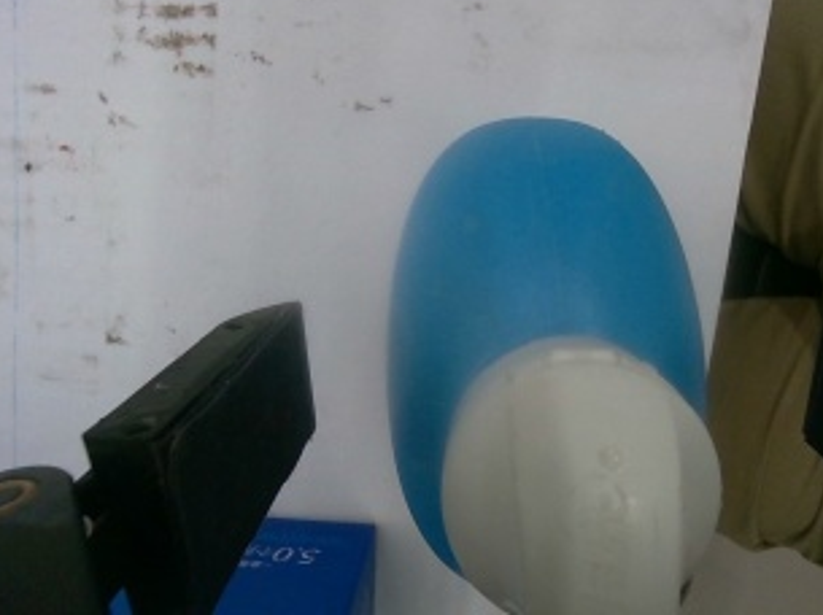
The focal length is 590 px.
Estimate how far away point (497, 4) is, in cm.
23.6
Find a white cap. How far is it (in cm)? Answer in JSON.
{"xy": [584, 481], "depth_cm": 5.6}
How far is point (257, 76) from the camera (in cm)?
23.3
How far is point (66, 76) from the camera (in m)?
0.229
